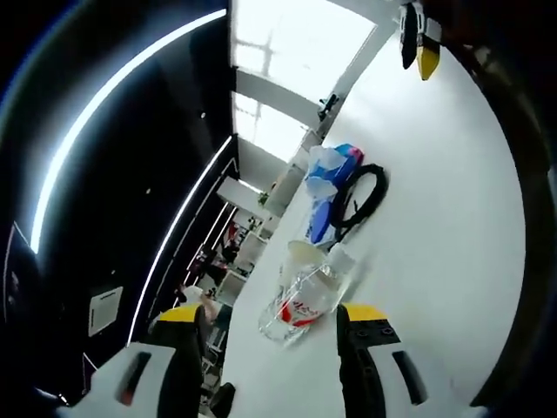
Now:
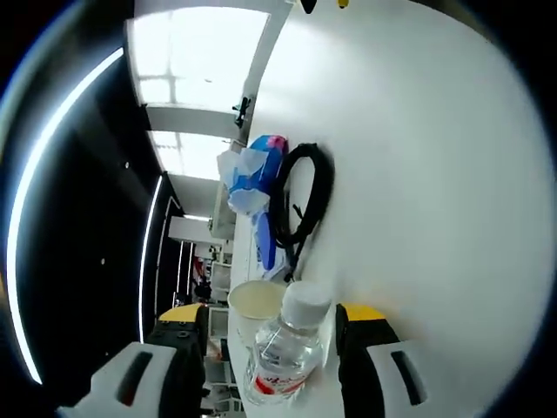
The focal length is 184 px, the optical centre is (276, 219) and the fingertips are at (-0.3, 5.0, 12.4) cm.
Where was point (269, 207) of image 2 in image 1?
[334, 198]
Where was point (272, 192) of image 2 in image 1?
[341, 189]
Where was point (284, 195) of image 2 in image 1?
[347, 194]
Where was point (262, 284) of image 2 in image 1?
[310, 246]
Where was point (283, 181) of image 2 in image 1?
[350, 184]
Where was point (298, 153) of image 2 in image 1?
[369, 169]
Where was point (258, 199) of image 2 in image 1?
[328, 190]
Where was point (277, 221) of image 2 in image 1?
[337, 209]
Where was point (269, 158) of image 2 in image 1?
[346, 162]
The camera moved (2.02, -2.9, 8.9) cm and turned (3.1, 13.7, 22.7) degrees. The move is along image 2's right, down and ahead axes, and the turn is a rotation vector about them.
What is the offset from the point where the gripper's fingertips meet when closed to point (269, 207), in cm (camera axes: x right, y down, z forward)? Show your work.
In image 1: (334, 198)
Lens distortion: too large to triangulate
Depth by eye ≈ 28.7 cm
Right of the camera = (x - centre x) × depth / focal length = (269 - 276) × 28.7 / 184 = -1.1 cm
Down from the camera = (y - centre y) × depth / focal length = (207 - 219) × 28.7 / 184 = -1.9 cm
From the fingertips = (right, down, depth) - fingertips = (-1.1, -1.9, 28.7) - (-0.3, 5.0, 12.4) = (-0.8, -6.9, 16.3) cm
Between the fingers? no
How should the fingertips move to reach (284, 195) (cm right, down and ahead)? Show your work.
In image 1: (347, 194)
Lens distortion: small
With the camera's turn undone = (347, 194) rotated by (-3.1, -13.7, -22.7) degrees = (289, 189)
Disparity in y = 189 - 195 = -6 px, too small to triangulate
Depth by eye ≈ 29.8 cm
Right of the camera = (x - centre x) × depth / focal length = (284 - 276) × 29.8 / 184 = 1.3 cm
Down from the camera = (y - centre y) × depth / focal length = (195 - 219) × 29.8 / 184 = -3.9 cm
From the fingertips = (right, down, depth) - fingertips = (1.3, -3.9, 29.8) - (-0.3, 5.0, 12.4) = (1.6, -8.9, 17.4) cm
Between the fingers? no
